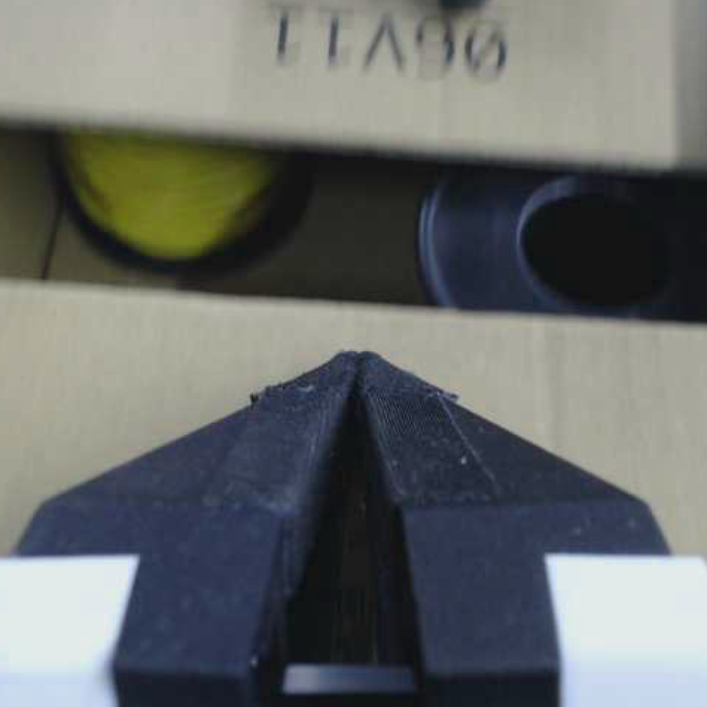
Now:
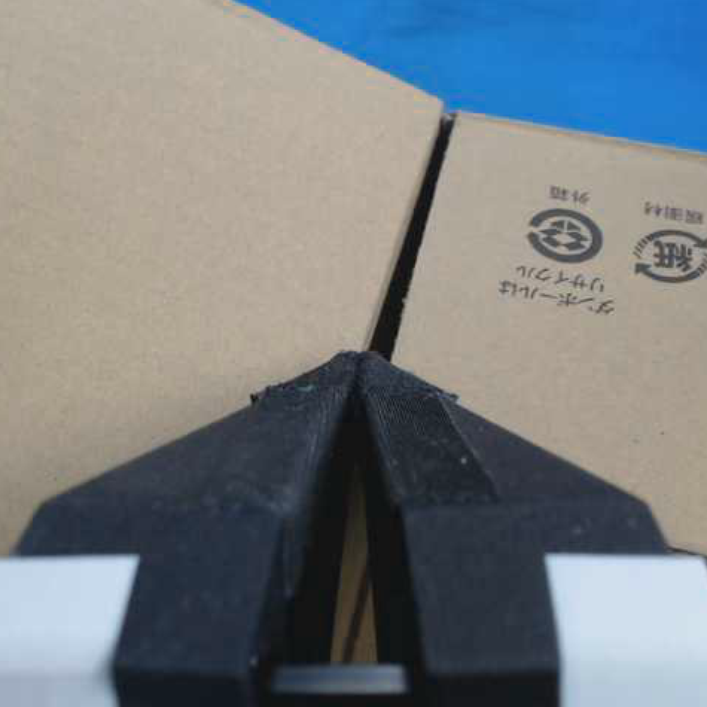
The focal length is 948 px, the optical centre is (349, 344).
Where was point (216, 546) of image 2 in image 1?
on the gripper
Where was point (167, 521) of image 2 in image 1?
on the gripper
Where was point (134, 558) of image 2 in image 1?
on the gripper
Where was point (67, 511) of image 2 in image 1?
on the gripper
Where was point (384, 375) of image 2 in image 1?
on the gripper
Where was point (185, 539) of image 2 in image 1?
on the gripper
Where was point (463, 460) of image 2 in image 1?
on the gripper
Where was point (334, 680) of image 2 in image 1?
on the gripper
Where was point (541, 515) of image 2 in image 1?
on the gripper
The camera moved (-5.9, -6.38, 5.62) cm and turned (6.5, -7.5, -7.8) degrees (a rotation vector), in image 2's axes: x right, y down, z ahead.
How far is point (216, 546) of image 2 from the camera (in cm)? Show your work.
Same point in image 1: it moves with the camera, so can't triangulate
Depth ≈ 7.2 cm
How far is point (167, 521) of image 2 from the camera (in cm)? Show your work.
Same point in image 1: it moves with the camera, so can't triangulate
Depth ≈ 7.5 cm
